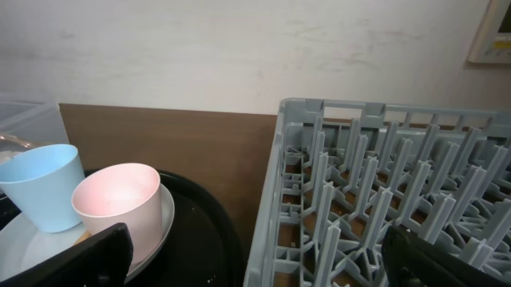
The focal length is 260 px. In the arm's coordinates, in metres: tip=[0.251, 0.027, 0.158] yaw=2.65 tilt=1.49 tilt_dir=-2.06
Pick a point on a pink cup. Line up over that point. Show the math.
Pink cup: at (116, 195)
Spot straight below the gripper: below the image
Offset right in the image ≈ -0.148 m
Offset up in the image ≈ 0.148 m
Image right, in the arm's axes = (cos(yaw), sin(yaw)) = (cos(2.65), sin(2.65)) = (-0.882, 0.472)
Image up, in the arm's axes = (-sin(yaw), cos(yaw)) = (-0.472, -0.882)
Move = offset right × image right + offset up × image up = -0.148 × (-0.882, 0.472) + 0.148 × (-0.472, -0.882) = (0.061, -0.200) m
Goal = tip + move = (0.251, 0.027) + (0.061, -0.200) = (0.312, -0.173) m
Distance to move = √(0.061² + (-0.200)²) = 0.209 m
Lined up before moving (within 0.02 m)? 0.209 ≥ 0.02, so no
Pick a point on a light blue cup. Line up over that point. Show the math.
Light blue cup: at (45, 198)
Spot straight below the gripper: below the image
Offset right in the image ≈ -0.216 m
Offset up in the image ≈ 0.137 m
Image right, in the arm's axes = (cos(yaw), sin(yaw)) = (cos(2.65), sin(2.65)) = (-0.882, 0.472)
Image up, in the arm's axes = (-sin(yaw), cos(yaw)) = (-0.472, -0.882)
Move = offset right × image right + offset up × image up = -0.216 × (-0.882, 0.472) + 0.137 × (-0.472, -0.882) = (0.126, -0.223) m
Goal = tip + move = (0.251, 0.027) + (0.126, -0.223) = (0.377, -0.196) m
Distance to move = √(0.126² + (-0.223)²) = 0.256 m
Lined up before moving (within 0.02 m)? 0.256 ≥ 0.02, so no
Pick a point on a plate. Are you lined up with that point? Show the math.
Plate: at (29, 245)
Spot straight below the gripper: below the image
Offset right in the image ≈ -0.251 m
Offset up in the image ≈ 0.129 m
Image right, in the arm's axes = (cos(yaw), sin(yaw)) = (cos(2.65), sin(2.65)) = (-0.882, 0.472)
Image up, in the arm's axes = (-sin(yaw), cos(yaw)) = (-0.472, -0.882)
Move = offset right × image right + offset up × image up = -0.251 × (-0.882, 0.472) + 0.129 × (-0.472, -0.882) = (0.160, -0.232) m
Goal = tip + move = (0.251, 0.027) + (0.160, -0.232) = (0.411, -0.205) m
Distance to move = √(0.160² + (-0.232)²) = 0.282 m
Lined up (within 0.02 m)? 0.282 ≥ 0.02, so no
